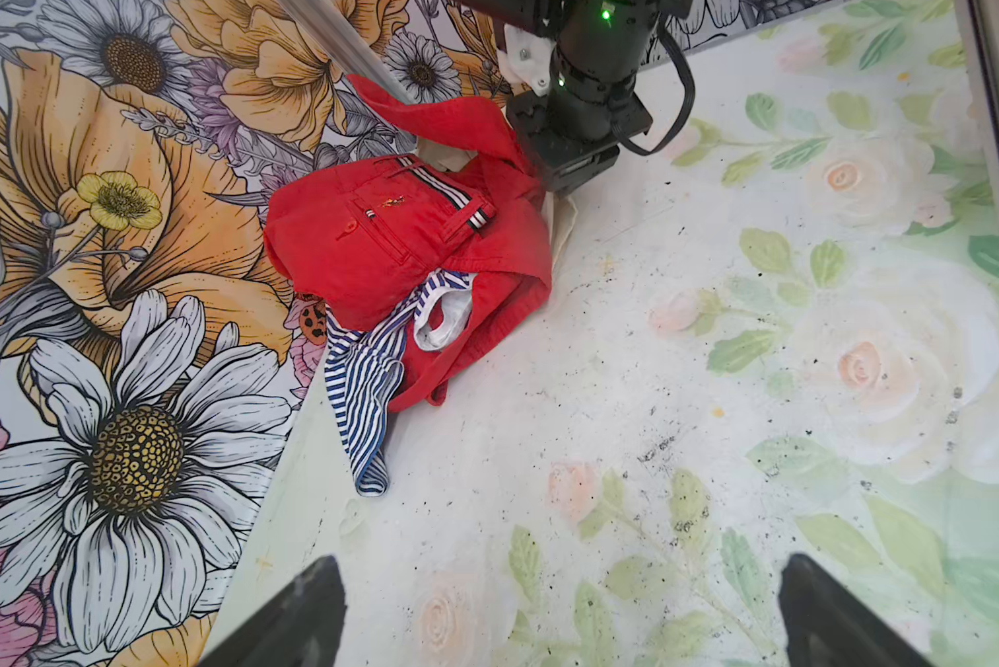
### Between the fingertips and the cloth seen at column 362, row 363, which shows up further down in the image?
the fingertips

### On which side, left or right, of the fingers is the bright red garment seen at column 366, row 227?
left

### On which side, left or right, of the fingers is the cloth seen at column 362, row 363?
left

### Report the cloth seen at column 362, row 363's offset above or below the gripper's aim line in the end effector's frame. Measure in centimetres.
13.7 down

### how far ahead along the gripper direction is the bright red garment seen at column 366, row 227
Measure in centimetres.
37.3

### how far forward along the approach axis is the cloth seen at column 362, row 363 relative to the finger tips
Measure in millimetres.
323

